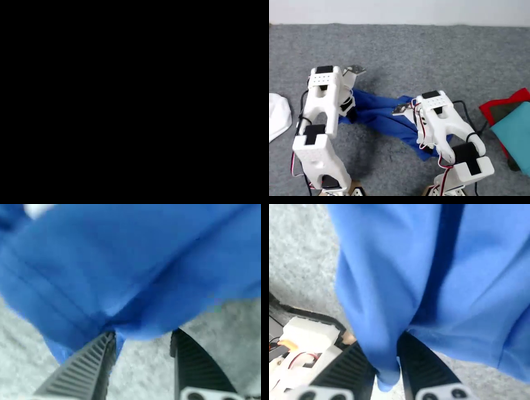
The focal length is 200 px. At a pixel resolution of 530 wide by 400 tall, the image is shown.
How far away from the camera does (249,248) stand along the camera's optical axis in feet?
0.425

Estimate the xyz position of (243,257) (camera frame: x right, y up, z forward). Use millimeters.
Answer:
(73, 29, 132)

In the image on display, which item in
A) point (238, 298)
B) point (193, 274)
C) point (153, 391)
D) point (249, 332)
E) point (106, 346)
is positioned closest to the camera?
point (106, 346)

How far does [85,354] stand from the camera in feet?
0.331

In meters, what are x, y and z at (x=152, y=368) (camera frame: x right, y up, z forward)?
(0.019, -0.057, 0.177)

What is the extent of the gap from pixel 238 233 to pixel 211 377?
0.297ft

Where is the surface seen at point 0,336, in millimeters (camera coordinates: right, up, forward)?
(-89, -24, 143)

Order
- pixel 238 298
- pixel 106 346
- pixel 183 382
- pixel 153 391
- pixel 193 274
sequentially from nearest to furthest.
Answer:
pixel 183 382
pixel 106 346
pixel 193 274
pixel 238 298
pixel 153 391

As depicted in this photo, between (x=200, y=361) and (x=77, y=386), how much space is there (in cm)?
5.6

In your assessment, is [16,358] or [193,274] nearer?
[193,274]

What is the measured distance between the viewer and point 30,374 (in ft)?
0.543

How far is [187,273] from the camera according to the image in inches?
5.07

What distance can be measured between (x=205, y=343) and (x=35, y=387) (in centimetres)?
14.7

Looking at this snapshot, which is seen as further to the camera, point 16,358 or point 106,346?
point 16,358

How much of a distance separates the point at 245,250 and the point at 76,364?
0.397ft

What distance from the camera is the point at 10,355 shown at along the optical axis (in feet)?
0.502

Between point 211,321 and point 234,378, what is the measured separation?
0.081 meters

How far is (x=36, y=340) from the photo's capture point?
0.148 metres

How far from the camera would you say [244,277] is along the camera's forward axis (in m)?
0.137

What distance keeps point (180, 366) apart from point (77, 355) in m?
0.049

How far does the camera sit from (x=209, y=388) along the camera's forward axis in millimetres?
79

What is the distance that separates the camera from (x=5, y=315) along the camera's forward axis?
135 mm

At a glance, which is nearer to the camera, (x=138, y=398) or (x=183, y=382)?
(x=183, y=382)
